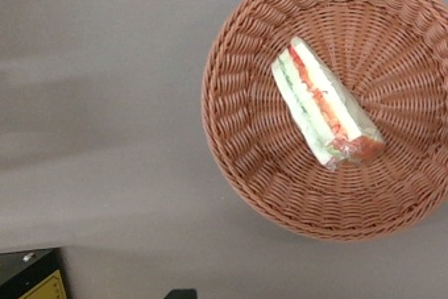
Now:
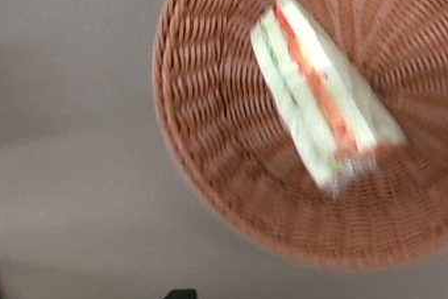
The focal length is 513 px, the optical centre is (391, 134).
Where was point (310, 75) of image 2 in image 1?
[315, 91]
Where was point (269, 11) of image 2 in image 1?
[284, 49]
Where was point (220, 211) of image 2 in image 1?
[247, 196]
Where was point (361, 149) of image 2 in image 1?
[351, 139]
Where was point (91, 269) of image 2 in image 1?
[141, 251]
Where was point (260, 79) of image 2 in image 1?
[277, 99]
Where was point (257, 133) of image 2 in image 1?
[274, 140]
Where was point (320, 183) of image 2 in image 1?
[322, 164]
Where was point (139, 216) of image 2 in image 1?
[180, 207]
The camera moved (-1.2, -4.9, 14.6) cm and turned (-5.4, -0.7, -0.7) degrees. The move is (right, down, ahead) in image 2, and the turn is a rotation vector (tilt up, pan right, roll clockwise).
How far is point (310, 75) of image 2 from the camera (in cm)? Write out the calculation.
Same point in image 1: (315, 91)
Lens distortion: small
With the camera's turn undone = (315, 91) rotated by (5.4, 0.7, 0.7) degrees = (321, 41)
Parallax in y = 41 - 75 = -34 px
Pixels from centre = 41 - 134 = -93 px
Depth = (focal length * move down - pixels from centre * move ahead) / parallax = (513 * (-4.9) - (-93) * 14.6) / (-34) = (-2513.7 - (-1357.8)) / (-34) = -1155.9 / (-34) = 34.0 cm
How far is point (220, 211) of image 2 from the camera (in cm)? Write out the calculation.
Same point in image 1: (247, 196)
Lens distortion: small
With the camera's turn undone = (247, 196) rotated by (5.4, 0.7, 0.7) degrees = (254, 146)
Parallax in y = 146 - 211 = -65 px
Pixels from centre = 146 - 134 = 12 px
Depth = (focal length * move down - pixels from centre * move ahead) / parallax = (513 * (-4.9) - 12 * 14.6) / (-65) = (-2513.7 - 175.2) / (-65) = -2688.9 / (-65) = 41.4 cm
